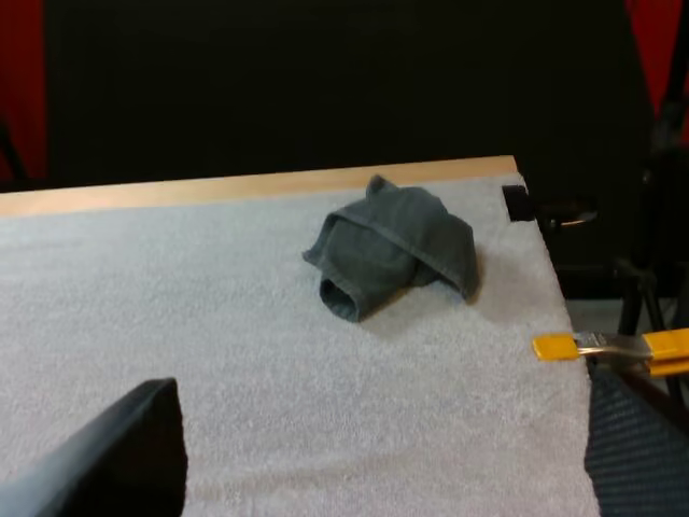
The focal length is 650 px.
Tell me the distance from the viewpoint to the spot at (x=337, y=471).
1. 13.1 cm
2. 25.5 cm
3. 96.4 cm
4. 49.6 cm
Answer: 4.
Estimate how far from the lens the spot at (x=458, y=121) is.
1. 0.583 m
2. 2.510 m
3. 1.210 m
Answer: 3.
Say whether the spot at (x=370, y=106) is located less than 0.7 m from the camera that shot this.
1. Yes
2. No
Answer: 2.
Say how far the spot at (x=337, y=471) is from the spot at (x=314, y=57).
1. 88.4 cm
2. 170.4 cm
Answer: 1.
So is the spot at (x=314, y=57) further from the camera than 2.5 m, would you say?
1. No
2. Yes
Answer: 1.
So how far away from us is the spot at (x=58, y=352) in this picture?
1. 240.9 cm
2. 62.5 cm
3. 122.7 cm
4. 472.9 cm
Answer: 2.
